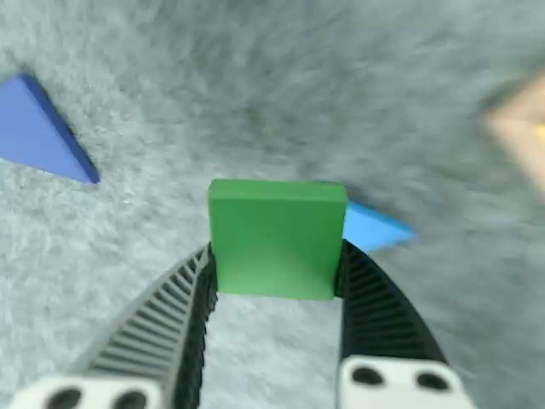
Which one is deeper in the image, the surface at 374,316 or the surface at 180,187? The surface at 180,187.
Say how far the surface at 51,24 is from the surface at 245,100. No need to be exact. 8 cm.
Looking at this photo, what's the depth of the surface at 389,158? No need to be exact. 14 cm.
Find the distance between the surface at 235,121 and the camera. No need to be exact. 15 cm.
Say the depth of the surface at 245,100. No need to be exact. 15 cm.
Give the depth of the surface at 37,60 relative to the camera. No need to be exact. 15 cm.
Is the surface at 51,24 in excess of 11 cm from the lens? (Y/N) Y.
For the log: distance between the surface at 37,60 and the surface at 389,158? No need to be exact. 14 cm.
